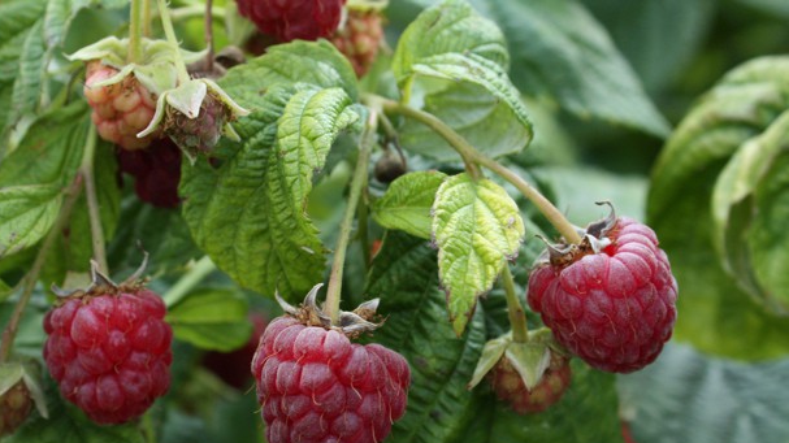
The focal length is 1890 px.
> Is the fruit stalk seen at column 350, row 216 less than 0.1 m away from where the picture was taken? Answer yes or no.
no
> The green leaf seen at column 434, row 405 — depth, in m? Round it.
The green leaf seen at column 434, row 405 sits about 0.27 m away.
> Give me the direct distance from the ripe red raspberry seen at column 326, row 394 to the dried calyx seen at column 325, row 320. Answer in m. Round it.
Around 0.01 m.
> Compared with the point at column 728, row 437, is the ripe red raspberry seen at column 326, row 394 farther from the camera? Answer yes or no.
no
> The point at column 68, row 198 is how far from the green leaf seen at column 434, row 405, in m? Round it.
My estimate is 0.06 m.
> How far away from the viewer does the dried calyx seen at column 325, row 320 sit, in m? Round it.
About 0.25 m.
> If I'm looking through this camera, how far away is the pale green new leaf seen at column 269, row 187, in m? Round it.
The depth is 0.26 m.
